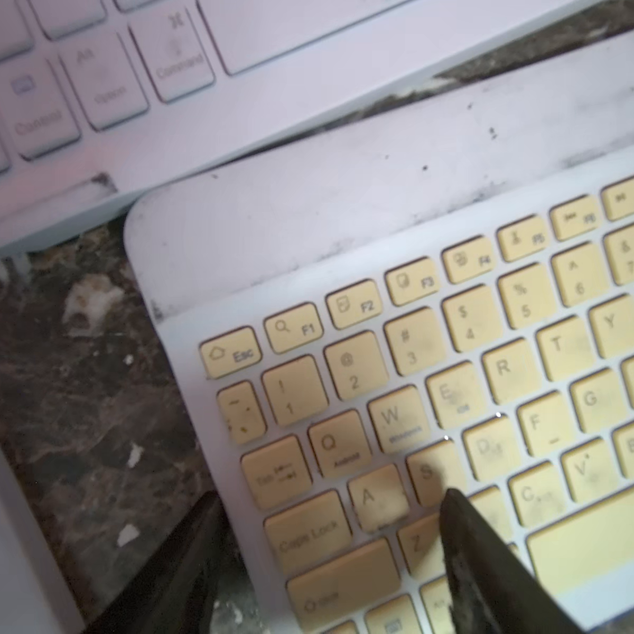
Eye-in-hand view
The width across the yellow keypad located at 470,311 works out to 14mm.
